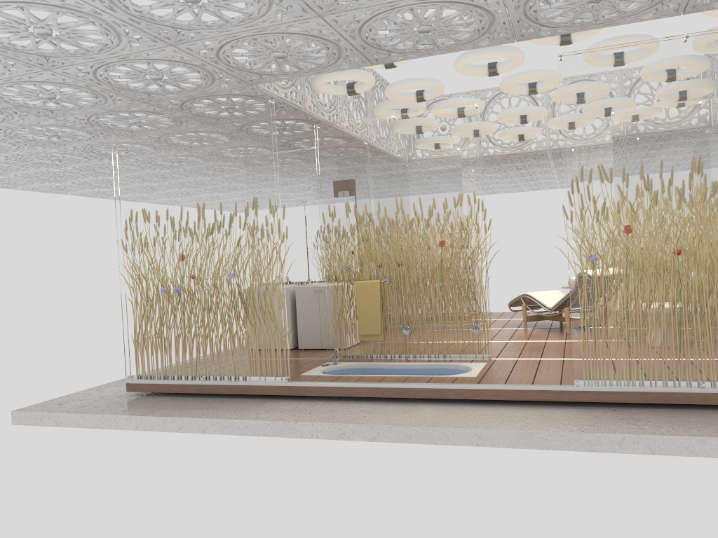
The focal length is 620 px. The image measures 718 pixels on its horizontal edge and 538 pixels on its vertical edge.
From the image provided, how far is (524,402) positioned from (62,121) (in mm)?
5630

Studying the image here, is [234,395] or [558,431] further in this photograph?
[234,395]

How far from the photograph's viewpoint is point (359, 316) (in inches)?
263

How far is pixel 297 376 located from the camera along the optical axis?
600 centimetres

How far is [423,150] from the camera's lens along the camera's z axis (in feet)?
21.3

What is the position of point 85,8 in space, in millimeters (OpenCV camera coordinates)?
(-1743, -1662, 3967)

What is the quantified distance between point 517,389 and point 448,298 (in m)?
1.59

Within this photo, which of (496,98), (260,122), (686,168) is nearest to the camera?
(686,168)

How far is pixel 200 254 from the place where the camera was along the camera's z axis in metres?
5.96

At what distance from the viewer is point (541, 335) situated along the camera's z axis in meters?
7.85

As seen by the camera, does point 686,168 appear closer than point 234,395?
Yes

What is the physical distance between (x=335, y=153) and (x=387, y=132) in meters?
0.62

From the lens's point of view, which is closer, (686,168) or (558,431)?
(558,431)

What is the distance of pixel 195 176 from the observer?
595cm

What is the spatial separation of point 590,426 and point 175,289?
3.92 metres

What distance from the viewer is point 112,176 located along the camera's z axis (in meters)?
11.0

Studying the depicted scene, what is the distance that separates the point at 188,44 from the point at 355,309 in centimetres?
324

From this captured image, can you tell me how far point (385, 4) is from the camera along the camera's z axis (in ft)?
13.7

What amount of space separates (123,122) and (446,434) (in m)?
4.35

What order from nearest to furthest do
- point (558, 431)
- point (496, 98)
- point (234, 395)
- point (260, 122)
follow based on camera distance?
point (558, 431) → point (260, 122) → point (234, 395) → point (496, 98)

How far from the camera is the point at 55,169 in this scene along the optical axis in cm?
993

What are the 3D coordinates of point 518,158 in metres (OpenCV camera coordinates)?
(2.96, -2.05, 11.55)

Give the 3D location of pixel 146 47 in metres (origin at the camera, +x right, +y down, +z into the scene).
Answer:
(-1.61, -1.68, 4.71)
